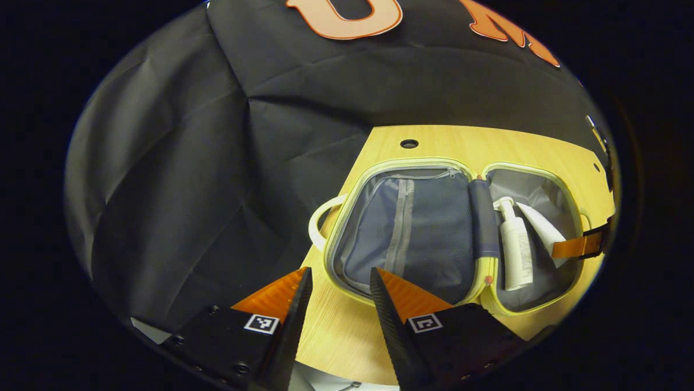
Looking through the camera, pixel <392, 87> is about 47.8 cm away.
Looking through the camera, pixel <316, 149> is about 73.4 cm away.
Looking through the camera, pixel <338, 331> is about 21.8 cm away.
Looking through the camera, pixel <276, 152> is about 69.8 cm away.
Looking through the camera, pixel <368, 194> is about 38.8 cm away.
Looking through the camera, pixel <397, 304> is about 8.7 cm away.
Measured point to point, pixel <338, 331> and pixel <392, 87> are 69.9 cm apart.
From the lens, pixel <378, 204> is about 36.6 cm away.
